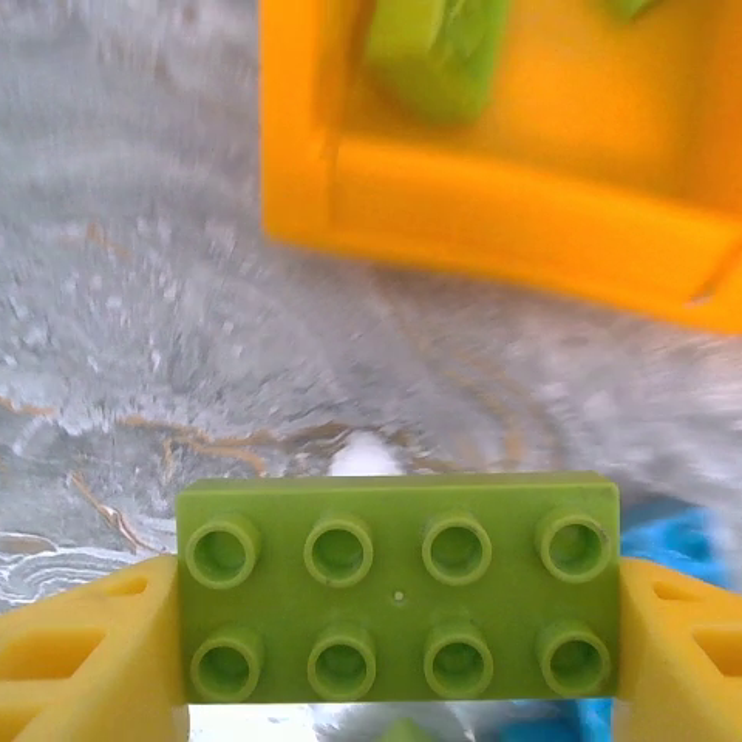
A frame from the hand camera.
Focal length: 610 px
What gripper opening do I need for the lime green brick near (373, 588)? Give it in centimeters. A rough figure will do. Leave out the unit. 3
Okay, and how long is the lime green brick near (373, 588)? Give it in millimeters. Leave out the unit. 60
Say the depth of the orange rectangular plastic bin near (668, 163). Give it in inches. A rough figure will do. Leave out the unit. 7
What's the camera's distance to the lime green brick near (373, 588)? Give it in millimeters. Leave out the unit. 83
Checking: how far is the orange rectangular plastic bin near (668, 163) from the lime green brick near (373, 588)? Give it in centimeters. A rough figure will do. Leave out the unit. 15
